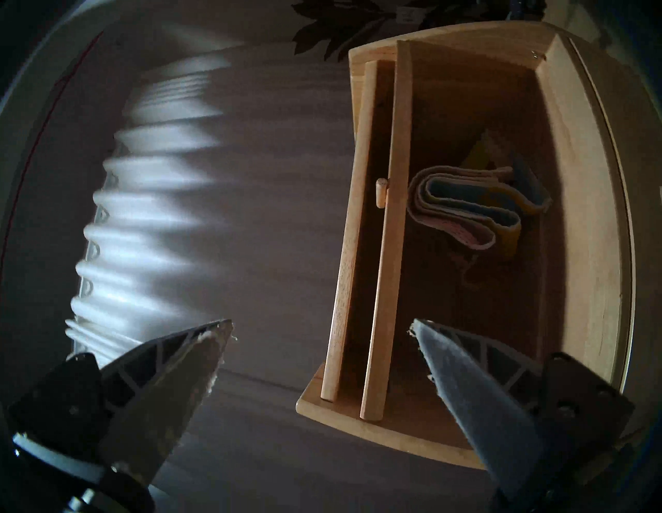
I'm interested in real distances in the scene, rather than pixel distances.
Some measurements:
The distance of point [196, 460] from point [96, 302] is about 1.1 m.
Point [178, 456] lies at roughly 1.1 m from the camera.
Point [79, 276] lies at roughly 1.4 m from the camera.
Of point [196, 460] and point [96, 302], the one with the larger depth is point [96, 302].
